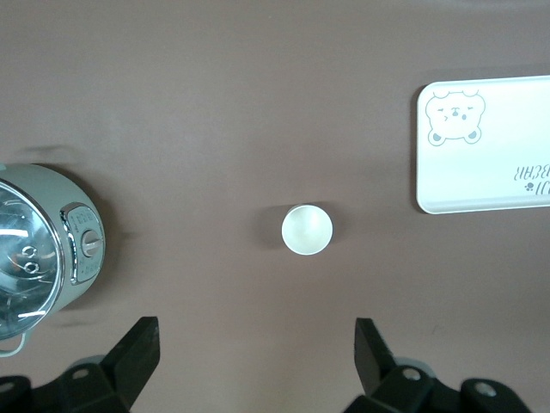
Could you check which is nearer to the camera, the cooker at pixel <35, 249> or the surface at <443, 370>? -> the cooker at pixel <35, 249>
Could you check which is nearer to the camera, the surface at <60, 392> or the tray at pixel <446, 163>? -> the surface at <60, 392>
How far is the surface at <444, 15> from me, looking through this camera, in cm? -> 53.9 cm
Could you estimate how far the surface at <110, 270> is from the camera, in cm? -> 59.8 cm
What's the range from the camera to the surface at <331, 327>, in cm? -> 62.5 cm
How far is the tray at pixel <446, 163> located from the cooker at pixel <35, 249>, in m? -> 0.681 m
